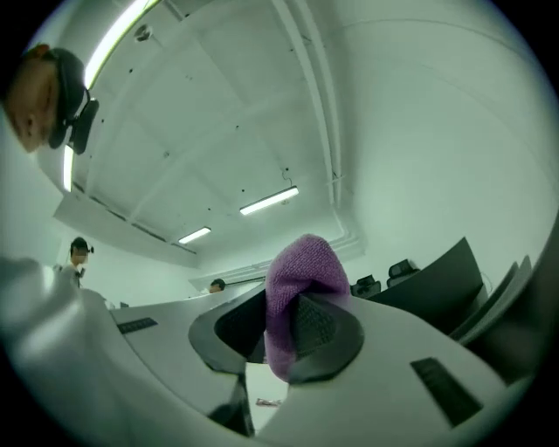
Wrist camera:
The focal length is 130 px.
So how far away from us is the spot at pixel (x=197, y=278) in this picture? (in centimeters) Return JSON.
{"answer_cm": 379.7}
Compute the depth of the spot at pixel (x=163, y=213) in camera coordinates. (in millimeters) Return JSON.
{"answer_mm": 2949}
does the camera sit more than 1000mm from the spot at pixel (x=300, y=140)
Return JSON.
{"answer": true}
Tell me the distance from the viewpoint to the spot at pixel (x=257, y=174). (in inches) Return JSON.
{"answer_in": 103.4}
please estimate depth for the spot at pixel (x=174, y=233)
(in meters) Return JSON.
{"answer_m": 3.854}
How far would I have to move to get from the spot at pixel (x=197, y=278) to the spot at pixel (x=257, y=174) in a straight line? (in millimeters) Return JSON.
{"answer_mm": 3858}
